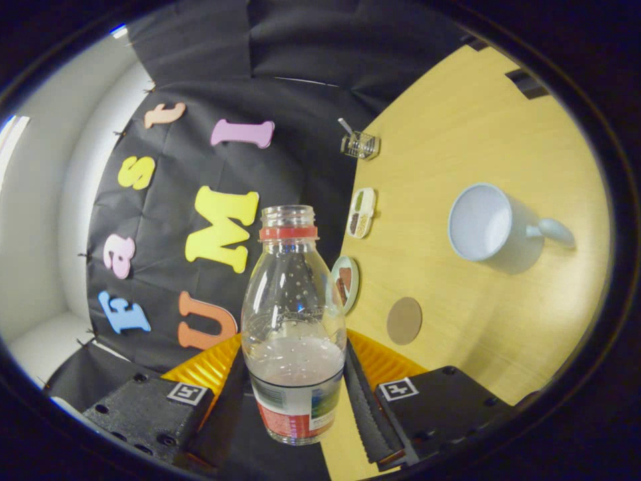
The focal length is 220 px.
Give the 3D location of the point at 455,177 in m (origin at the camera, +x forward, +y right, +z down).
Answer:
(0.299, 0.227, -0.120)

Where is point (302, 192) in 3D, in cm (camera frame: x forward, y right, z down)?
(83.7, -6.9, -21.8)

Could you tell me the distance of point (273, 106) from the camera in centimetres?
82.9

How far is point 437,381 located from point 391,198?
510mm

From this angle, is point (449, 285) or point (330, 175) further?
point (330, 175)

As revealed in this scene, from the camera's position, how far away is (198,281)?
30.76 inches

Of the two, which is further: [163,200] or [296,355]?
[163,200]

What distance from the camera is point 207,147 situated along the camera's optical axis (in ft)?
2.610

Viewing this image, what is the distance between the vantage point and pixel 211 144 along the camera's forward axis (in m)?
0.796

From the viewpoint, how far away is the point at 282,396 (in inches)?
3.38

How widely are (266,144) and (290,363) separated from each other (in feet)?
3.052

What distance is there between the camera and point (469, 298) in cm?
22.2

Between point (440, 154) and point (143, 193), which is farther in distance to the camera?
point (143, 193)

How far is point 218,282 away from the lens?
31.14 inches

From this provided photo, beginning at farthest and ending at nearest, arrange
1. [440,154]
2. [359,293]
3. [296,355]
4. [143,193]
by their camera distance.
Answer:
[143,193], [359,293], [440,154], [296,355]

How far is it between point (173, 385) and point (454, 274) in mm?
326

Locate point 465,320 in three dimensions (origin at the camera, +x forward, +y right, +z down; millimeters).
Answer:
(214, 188, 110)

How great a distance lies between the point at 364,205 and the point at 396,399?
2.044 ft

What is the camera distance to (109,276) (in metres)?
0.711

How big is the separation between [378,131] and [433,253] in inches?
23.26

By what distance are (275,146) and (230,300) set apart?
75.3cm

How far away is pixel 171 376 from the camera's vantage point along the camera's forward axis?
6.5cm

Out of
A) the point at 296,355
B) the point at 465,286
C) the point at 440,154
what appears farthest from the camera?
the point at 440,154
